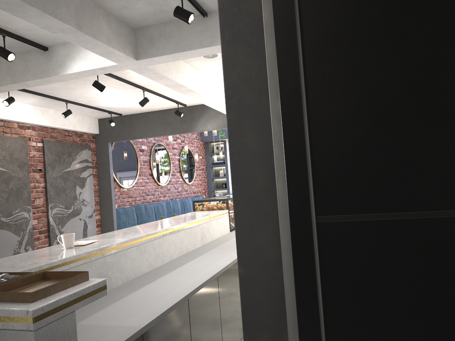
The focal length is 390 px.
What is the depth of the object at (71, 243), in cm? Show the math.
Edge pixels: (60, 244), (97, 240)
Physical span ≈ 26.2 cm
Span in pixels = sqrt((97 - 60)^2 + (244 - 240)^2) = 37 px
Depth = focal length * physical span / span in pixels = 390 * 26.2 / 37 = 276.2 cm
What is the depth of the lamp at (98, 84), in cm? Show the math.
Edge pixels: (94, 80), (105, 88)
Physical span ≈ 15.5 cm
Span in pixels = sqrt((105 - 94)^2 + (88 - 80)^2) = 14 px
Depth = focal length * physical span / span in pixels = 390 * 15.5 / 14 = 431.8 cm
